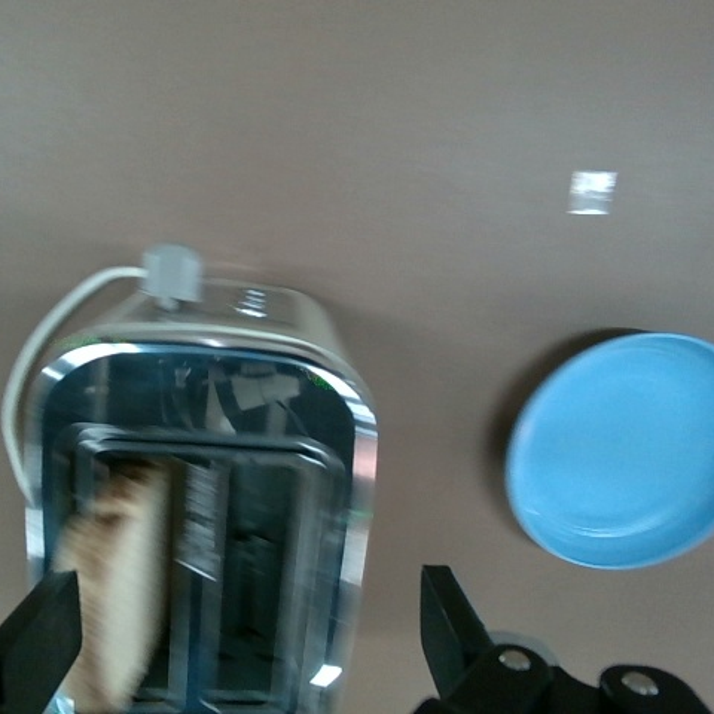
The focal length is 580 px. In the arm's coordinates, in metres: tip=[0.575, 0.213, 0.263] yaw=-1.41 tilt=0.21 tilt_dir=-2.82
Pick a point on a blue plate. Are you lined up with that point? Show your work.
Blue plate: pixel (634, 454)
Where the gripper would land: (259, 448)
Error right in the picture ≈ 0.291 m
Error up in the picture ≈ -0.098 m
Picture right, in the arm's axes = (cos(yaw), sin(yaw)) = (cos(-1.41), sin(-1.41)) = (0.160, -0.987)
Picture up, in the arm's axes = (-sin(yaw), cos(yaw)) = (0.987, 0.160)
Move = error right × picture right + error up × picture up = 0.291 × (0.160, -0.987) + (-0.098) × (0.987, 0.160) = (-0.050, -0.303) m
Target = tip + move = (0.575, 0.213) + (-0.050, -0.303) = (0.525, -0.090) m
Distance to move = √((-0.050)² + (-0.303)²) = 0.307 m
Lined up (within 0.02 m)? 0.307 ≥ 0.02, so no
